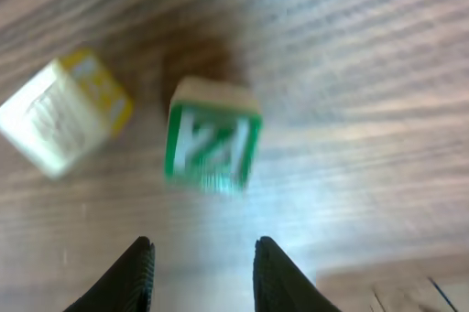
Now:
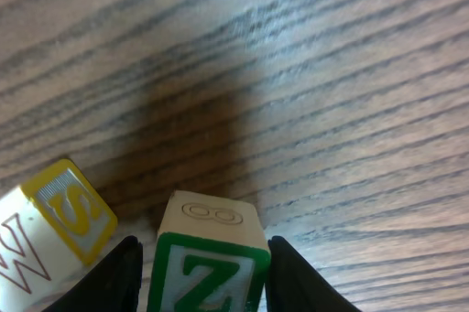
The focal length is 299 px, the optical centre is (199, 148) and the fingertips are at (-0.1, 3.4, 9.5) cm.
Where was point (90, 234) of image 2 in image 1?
[112, 112]
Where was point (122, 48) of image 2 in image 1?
out of view
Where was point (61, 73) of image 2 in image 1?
out of view
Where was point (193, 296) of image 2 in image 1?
[201, 149]
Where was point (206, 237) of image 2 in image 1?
[211, 102]
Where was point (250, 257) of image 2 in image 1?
[246, 119]
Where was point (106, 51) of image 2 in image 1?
out of view
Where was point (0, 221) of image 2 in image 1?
[44, 88]
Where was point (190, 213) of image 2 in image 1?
[198, 88]
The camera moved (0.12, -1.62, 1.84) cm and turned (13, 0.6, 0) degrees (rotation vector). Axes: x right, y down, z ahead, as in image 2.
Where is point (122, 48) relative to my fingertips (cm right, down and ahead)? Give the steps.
Match in image 1: out of view, so can't triangulate
Depth ≈ 9.7 cm
Right of the camera = (x - centre x) * depth / focal length = (122 - 199) * 9.7 / 299 = -2.5 cm
Down from the camera = (y - centre y) * depth / focal length = (48 - 148) * 9.7 / 299 = -3.2 cm
Offset = (right, down, depth) - fingertips = (-2.5, -3.2, 9.7) - (-0.1, 3.4, 9.5) = (-2.4, -6.6, 0.2) cm
Would the fingertips close on that exact spot? no
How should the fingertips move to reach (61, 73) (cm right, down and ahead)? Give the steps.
Match in image 1: out of view, so can't triangulate
Depth ≈ 9.9 cm
Right of the camera = (x - centre x) * depth / focal length = (61 - 199) * 9.9 / 299 = -4.6 cm
Down from the camera = (y - centre y) * depth / focal length = (73 - 148) * 9.9 / 299 = -2.5 cm
Offset = (right, down, depth) - fingertips = (-4.6, -2.5, 9.9) - (-0.1, 3.4, 9.5) = (-4.5, -5.9, 0.4) cm
Would the fingertips close on that exact spot? no
